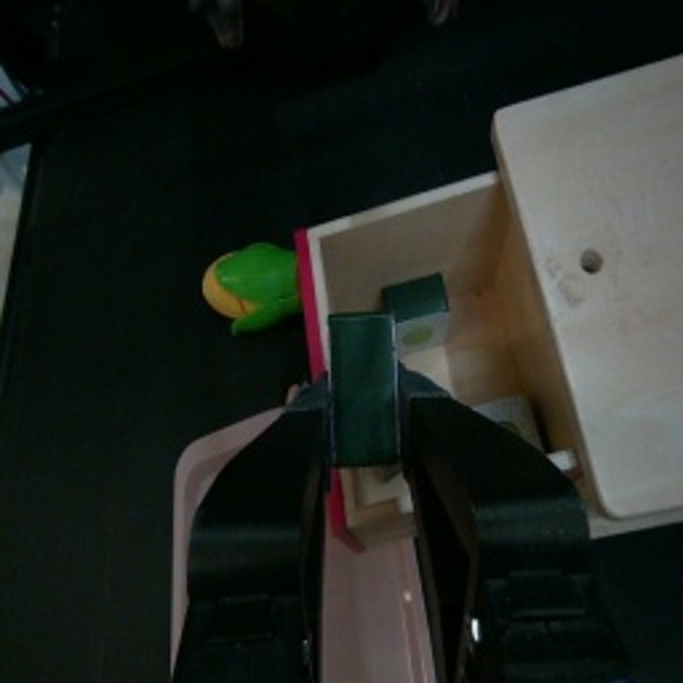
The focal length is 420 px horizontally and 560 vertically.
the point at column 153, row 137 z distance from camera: 39.9 centimetres
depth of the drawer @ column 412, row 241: 22.0 centimetres
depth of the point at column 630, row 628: 21.2 centimetres
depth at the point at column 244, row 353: 30.7 centimetres
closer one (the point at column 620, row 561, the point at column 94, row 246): the point at column 620, row 561
